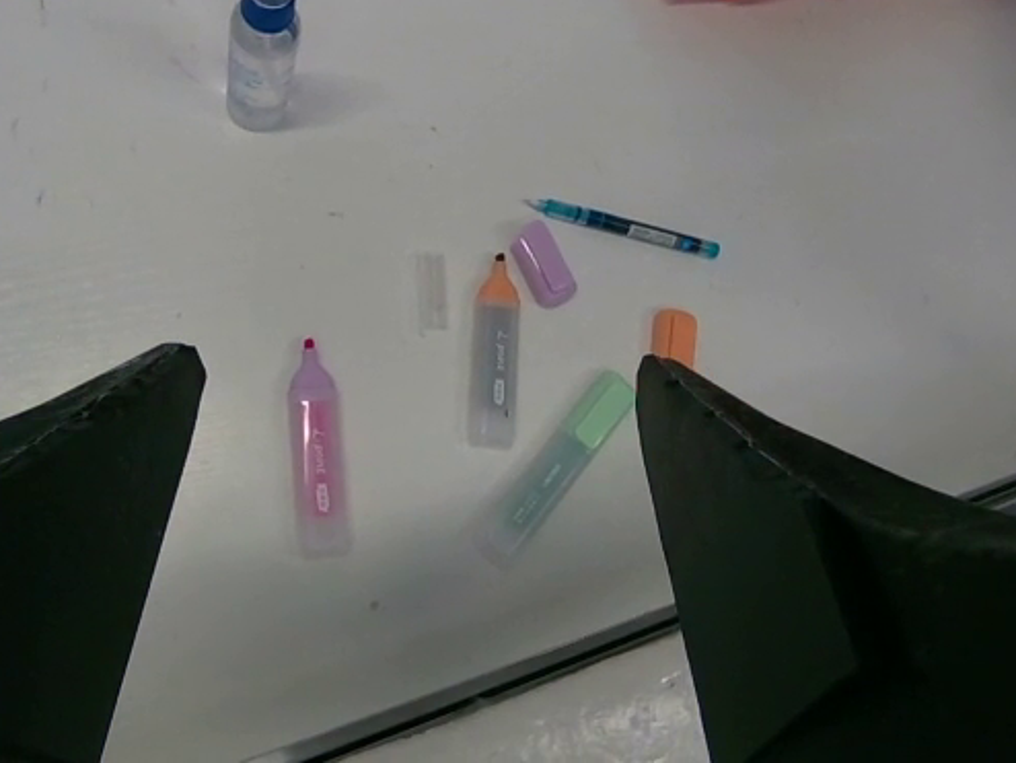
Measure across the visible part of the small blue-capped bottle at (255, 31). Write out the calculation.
Real span ~ 2.9 cm
Endpoints: (230, 30), (298, 35)
Span in the image = sqrt((298 - 230)**2 + (35 - 30)**2) = 68 px
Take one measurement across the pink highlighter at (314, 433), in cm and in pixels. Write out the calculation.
Real span ~ 10.2 cm
Endpoints: (306, 338), (326, 553)
Span in the image = sqrt((326 - 306)**2 + (553 - 338)**2) = 216 px
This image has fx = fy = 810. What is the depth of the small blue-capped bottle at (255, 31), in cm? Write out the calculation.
Depth = focal length * real span / span in the image = 810 * 2.9 / 68 = 34.5 cm
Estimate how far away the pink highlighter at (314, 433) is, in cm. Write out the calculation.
Depth = focal length * real span / span in the image = 810 * 10.2 / 216 = 38.2 cm
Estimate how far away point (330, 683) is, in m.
0.365
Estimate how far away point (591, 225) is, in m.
0.463
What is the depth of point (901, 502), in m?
0.078
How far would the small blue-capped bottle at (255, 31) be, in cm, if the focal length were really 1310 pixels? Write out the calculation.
Depth = focal length * real span / span in the image = 1310 * 2.9 / 68 = 55.9 cm
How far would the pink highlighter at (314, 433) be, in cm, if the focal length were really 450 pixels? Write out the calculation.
Depth = focal length * real span / span in the image = 450 * 10.2 / 216 = 21.2 cm
